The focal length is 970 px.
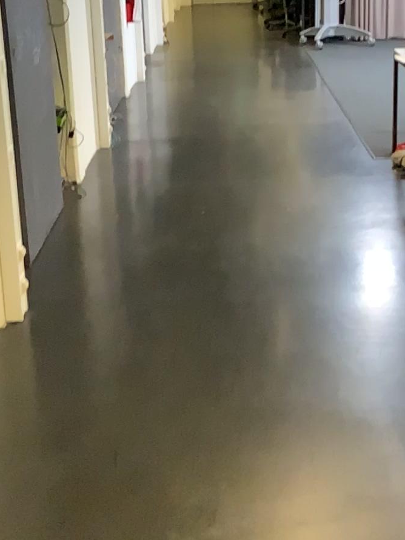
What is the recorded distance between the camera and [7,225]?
4297 mm

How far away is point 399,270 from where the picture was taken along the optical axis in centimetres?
454

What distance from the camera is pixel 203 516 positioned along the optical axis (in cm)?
279

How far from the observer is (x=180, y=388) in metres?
3.53

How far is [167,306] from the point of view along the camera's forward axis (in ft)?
14.1

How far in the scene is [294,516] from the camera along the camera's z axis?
9.08ft

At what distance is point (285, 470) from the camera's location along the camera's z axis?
2988mm
